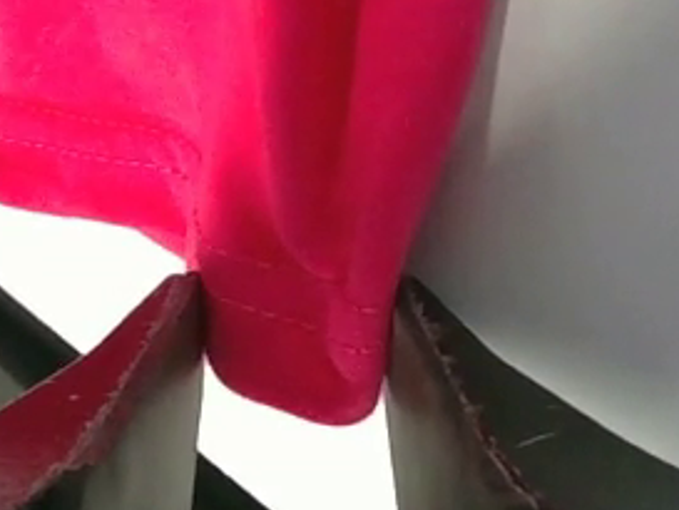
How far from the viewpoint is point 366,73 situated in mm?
135

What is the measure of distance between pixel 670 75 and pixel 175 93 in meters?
0.10

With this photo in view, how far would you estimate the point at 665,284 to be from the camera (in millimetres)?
123

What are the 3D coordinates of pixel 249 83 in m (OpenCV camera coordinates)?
(-0.015, -0.029, 0.154)

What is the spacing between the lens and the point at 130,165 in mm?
190

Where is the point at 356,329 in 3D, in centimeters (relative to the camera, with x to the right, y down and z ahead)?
(0.3, 1.1, 15.2)

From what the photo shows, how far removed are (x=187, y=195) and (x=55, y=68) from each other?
41 mm

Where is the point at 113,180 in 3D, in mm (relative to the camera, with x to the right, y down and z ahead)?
(-48, -16, 194)

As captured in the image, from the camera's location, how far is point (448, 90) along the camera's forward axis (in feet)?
0.43

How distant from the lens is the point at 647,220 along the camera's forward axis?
0.12m

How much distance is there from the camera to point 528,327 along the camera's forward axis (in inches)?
5.53

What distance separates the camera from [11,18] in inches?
7.16

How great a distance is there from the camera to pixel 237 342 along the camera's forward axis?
0.16 m

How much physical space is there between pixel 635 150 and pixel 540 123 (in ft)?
0.04

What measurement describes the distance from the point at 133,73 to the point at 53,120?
0.03m

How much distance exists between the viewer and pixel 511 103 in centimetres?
12.8

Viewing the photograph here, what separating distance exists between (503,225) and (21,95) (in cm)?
10.9
